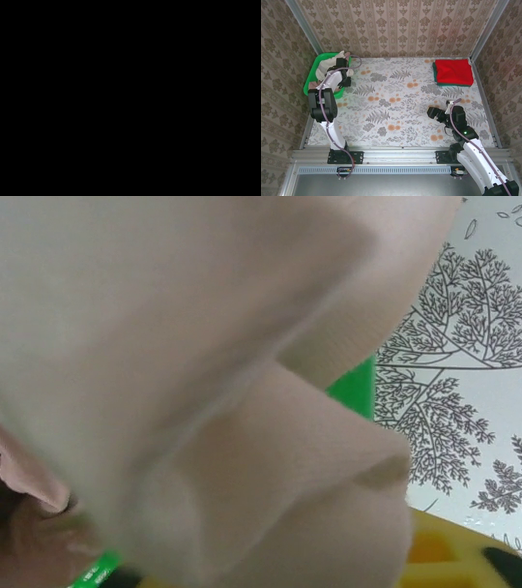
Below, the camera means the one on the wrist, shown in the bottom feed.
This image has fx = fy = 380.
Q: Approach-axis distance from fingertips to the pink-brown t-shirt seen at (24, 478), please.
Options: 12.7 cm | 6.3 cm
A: 6.3 cm
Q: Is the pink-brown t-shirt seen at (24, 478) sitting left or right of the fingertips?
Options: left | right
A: left
